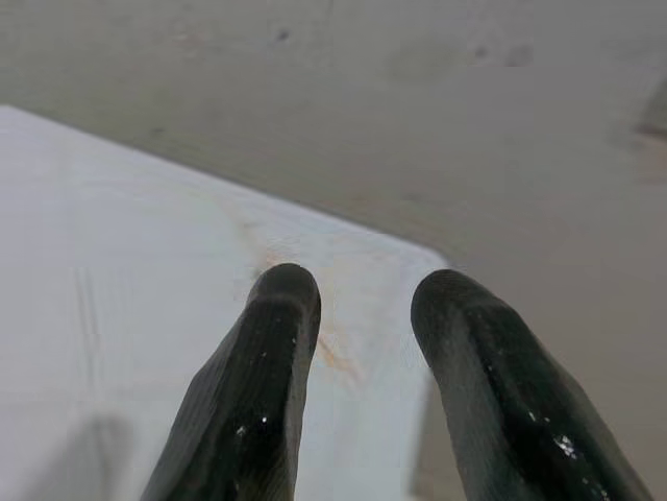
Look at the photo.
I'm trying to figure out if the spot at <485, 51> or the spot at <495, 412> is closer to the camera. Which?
The spot at <495, 412>
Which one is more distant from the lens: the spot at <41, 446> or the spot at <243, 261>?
The spot at <243, 261>
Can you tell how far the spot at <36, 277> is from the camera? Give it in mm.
247 mm
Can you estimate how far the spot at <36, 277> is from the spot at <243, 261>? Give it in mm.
122 mm
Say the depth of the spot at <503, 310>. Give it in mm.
77 mm
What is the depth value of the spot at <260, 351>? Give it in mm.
65 mm
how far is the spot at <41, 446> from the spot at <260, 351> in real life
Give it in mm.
158 mm
